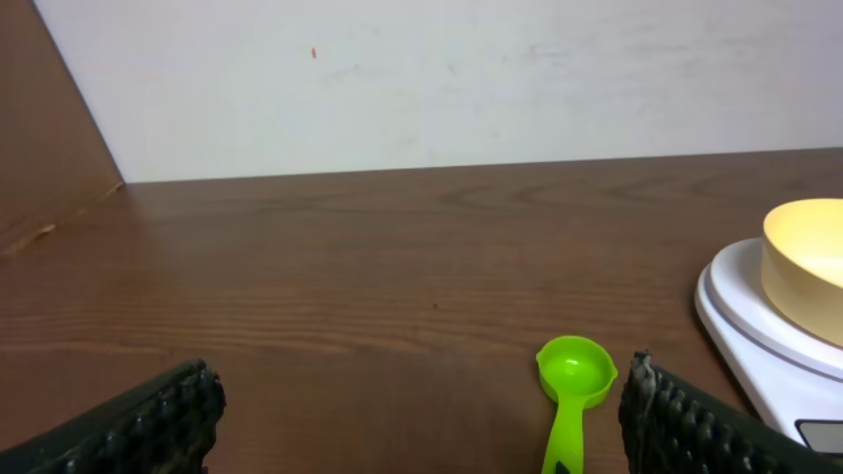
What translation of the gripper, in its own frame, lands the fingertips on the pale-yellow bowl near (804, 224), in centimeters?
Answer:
Right 26.5 cm, then down 4.9 cm, then forward 19.9 cm.
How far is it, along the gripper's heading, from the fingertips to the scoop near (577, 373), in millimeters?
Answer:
About 140 mm.
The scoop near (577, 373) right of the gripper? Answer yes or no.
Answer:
Yes.
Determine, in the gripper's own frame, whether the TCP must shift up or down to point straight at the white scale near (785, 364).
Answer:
Down.
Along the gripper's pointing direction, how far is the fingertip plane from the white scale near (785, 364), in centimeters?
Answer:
About 12.6 cm.
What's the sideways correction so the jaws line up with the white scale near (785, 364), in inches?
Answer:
Right 8.6 in.
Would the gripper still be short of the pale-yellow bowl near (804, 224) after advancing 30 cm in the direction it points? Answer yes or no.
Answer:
No.
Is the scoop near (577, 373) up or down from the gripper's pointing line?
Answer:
Down.
